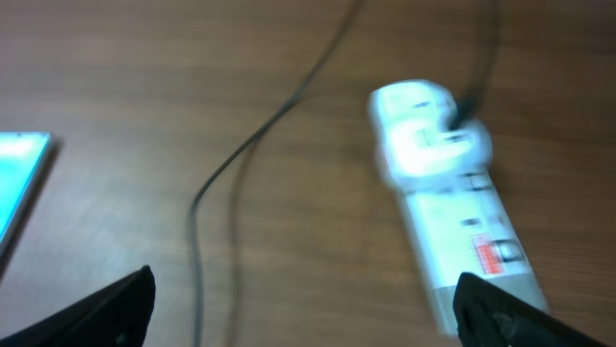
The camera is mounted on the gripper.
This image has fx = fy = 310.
the phone at column 26, row 147 left/right of gripper	left
depth at the phone at column 26, row 147	11 inches
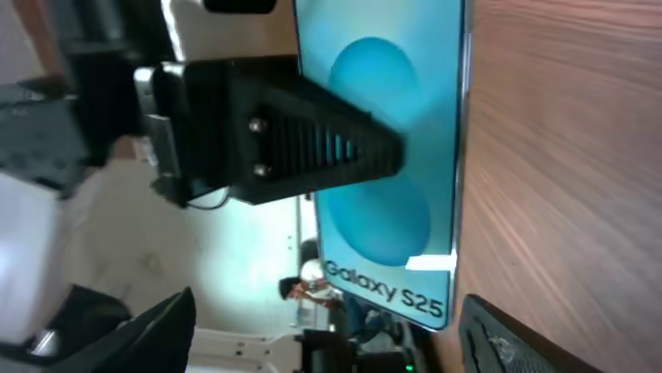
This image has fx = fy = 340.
the phone at column 385, row 48 left/right of gripper	right
depth at the phone at column 385, row 48	5 inches
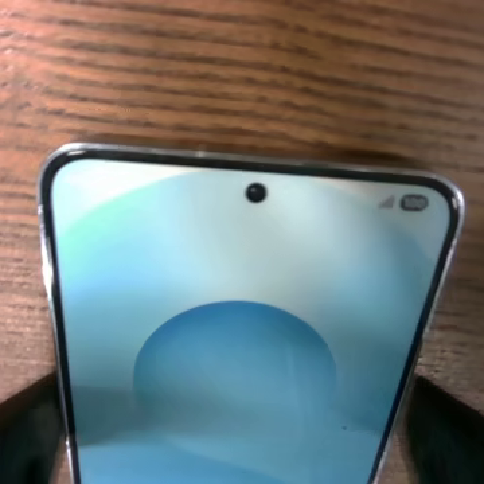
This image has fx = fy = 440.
depth at the phone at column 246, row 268	3 inches
